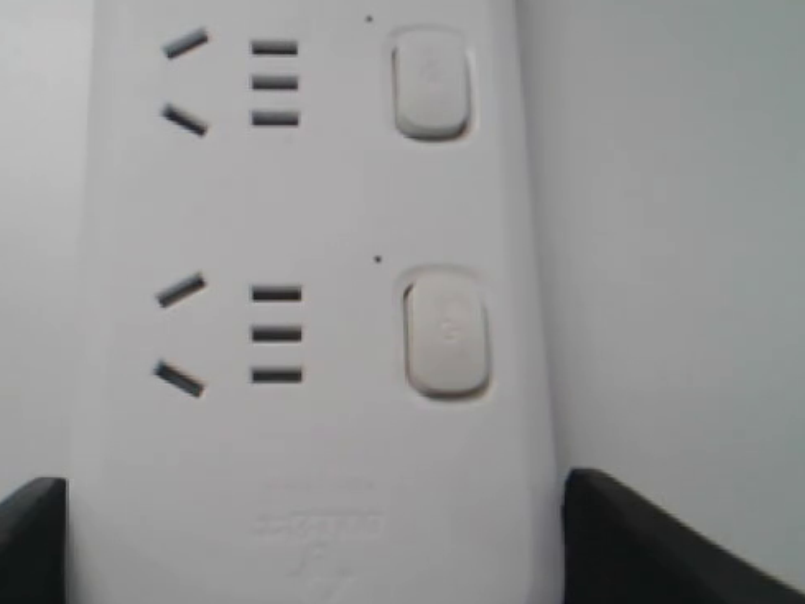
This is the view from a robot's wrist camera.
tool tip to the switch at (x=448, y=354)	4 centimetres
